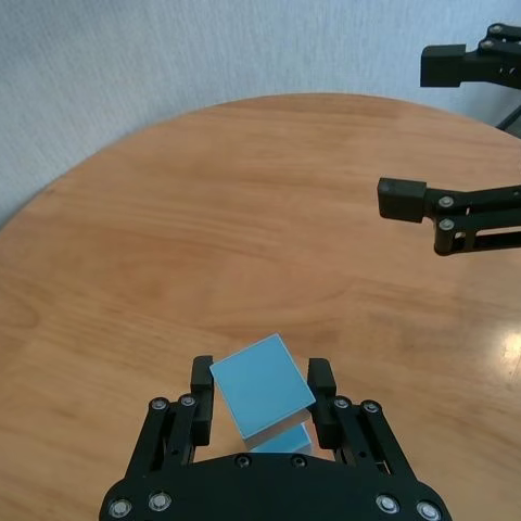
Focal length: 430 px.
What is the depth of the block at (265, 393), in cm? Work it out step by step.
True size ≈ 3.1 cm
Opposite edges: (244, 350), (284, 429)
Size in pixels = sqrt((284 - 244)^2 + (429 - 350)^2) = 89 px
Distance = focal length * true size / size in pixels = 430 * 3.1 / 89 = 15.0 cm
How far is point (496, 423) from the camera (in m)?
0.26
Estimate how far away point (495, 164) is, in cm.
37.2
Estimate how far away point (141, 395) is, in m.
0.31
